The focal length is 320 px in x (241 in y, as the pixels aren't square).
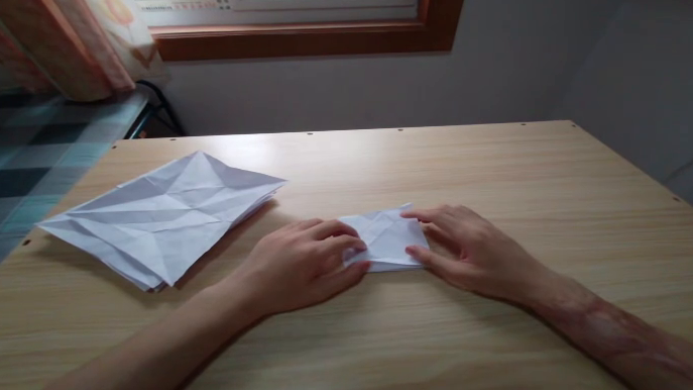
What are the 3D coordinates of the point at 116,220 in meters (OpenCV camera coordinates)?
(-0.295, 0.043, 0.429)

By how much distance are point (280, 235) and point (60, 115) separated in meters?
0.967

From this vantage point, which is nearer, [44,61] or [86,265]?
[86,265]

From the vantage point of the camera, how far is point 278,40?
39.13 inches

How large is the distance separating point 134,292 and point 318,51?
1040 millimetres

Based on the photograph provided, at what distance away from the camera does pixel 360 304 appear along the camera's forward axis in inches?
13.86

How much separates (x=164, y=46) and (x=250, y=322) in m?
1.093

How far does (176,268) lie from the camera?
0.371m

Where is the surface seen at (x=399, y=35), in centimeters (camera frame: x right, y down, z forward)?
(17.9, -70.5, 101.6)

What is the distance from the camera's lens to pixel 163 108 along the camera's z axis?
1.094m

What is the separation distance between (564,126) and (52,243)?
0.879 m

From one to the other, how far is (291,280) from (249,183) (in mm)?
223

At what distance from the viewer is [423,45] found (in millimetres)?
1035

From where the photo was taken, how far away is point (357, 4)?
3.246 feet

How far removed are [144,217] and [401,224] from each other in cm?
34.0

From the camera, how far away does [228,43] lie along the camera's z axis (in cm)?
97.8

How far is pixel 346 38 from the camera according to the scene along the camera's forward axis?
1017mm

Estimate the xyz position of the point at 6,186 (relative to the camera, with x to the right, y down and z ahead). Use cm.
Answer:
(-70.1, -2.5, 68.7)

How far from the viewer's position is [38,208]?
64.4cm
